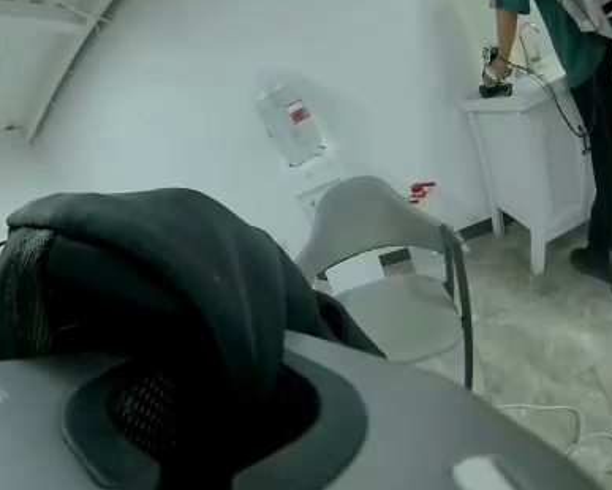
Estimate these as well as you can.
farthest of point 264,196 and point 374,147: point 264,196
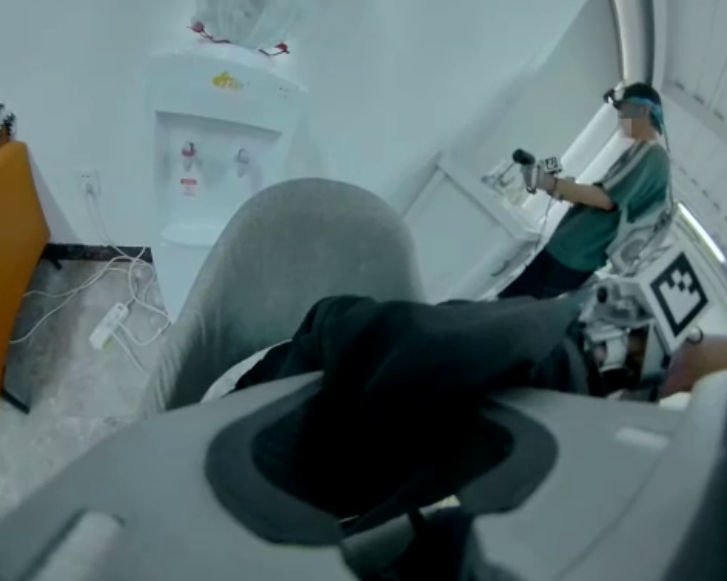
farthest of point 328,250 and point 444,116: point 444,116
